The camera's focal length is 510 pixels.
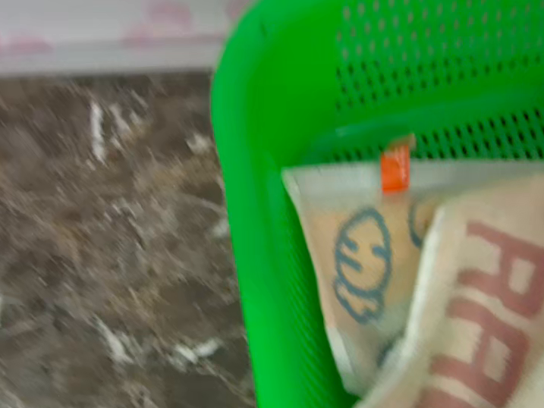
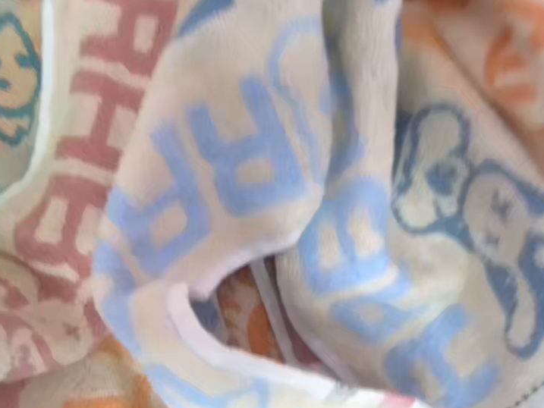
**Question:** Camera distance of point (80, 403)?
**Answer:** Roughly 18.1 cm.

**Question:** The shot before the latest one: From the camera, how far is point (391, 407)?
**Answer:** Maybe 22.4 cm.

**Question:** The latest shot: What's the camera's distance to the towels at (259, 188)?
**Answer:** Looks like 17.6 cm.

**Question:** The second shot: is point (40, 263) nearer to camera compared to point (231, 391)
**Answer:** no

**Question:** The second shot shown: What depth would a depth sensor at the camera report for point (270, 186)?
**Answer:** I'd estimate 17.7 cm.

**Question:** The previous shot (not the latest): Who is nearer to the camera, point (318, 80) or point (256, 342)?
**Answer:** That would be point (256, 342).

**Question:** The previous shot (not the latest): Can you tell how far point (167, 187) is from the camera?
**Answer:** 32.4 cm, roughly.

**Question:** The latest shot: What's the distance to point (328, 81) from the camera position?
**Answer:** Approximately 17.7 cm.

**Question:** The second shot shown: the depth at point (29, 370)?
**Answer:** Roughly 16.7 cm.

